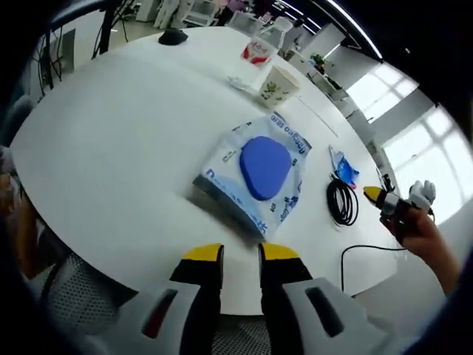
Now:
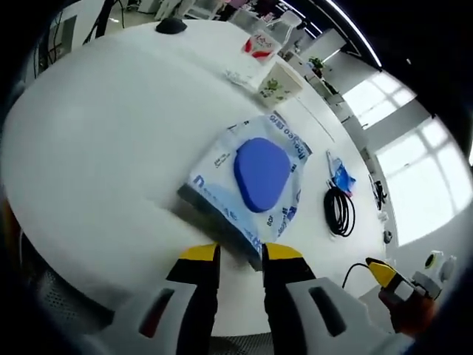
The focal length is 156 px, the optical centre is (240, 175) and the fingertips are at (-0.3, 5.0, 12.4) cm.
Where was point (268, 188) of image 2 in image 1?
[271, 179]
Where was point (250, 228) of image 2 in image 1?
[255, 213]
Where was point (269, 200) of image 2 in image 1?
[272, 190]
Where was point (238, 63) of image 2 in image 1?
[238, 69]
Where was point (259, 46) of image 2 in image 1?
[256, 53]
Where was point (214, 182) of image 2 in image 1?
[223, 174]
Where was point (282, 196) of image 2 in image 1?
[284, 186]
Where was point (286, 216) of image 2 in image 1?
[288, 204]
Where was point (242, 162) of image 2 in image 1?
[247, 158]
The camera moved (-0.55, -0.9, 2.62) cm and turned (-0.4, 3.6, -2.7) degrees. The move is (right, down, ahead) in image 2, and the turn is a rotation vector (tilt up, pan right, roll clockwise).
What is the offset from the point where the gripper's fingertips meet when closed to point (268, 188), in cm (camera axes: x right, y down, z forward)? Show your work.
In image 1: (271, 179)
Lens distortion: small
Corrected for the turn = (271, 179) rotated by (0.4, -3.6, 2.7) degrees = (261, 179)
Shift in y = 179 − 188 = -9 px, too small to triangulate
Estimated depth ≈ 17.8 cm
Right of the camera = (x − centre x) × depth / focal length = (268 − 240) × 17.8 / 156 = 3.2 cm
Down from the camera = (y − centre y) × depth / focal length = (188 − 175) × 17.8 / 156 = 1.5 cm
From the fingertips = (right, down, depth) − fingertips = (3.2, 1.5, 17.8) − (-0.3, 5.0, 12.4) = (3.5, -3.5, 5.4) cm
Would the fingertips close on that exact spot? no
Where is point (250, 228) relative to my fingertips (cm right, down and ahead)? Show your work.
In image 1: (255, 213)
Lens distortion: small
Corrected for the turn = (255, 213) rotated by (0.4, -3.6, 2.7) degrees = (243, 212)
Shift in y = 212 − 228 = -16 px
Pixels from centre = 212 − 175 = 37 px
Depth = (focal length × move down − pixels from centre × move ahead) / shift = (156 × (-0.9) − 37 × 2.62) / (-16) = (-140.4 − 96.94) / (-16) = -237.34 / (-16) = 14.8 cm
Right of the camera ≈ 1.0 cm
Down from the camera ≈ 5.2 cm
From the fingertips = (right, down, depth) − fingertips = (1.0, 5.2, 14.8) − (-0.3, 5.0, 12.4) = (1.3, 0.2, 2.4) cm
Would the fingertips close on that exact spot? no
